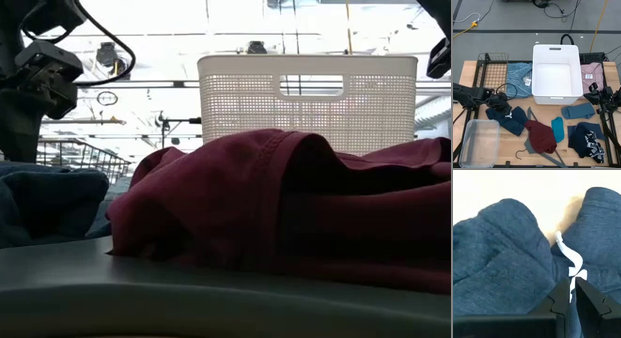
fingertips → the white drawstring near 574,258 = 4.4 cm
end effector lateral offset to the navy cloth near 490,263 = left: 4.8 cm
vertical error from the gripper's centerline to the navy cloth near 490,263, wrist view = up: 2.2 cm
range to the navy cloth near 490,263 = 8.5 cm
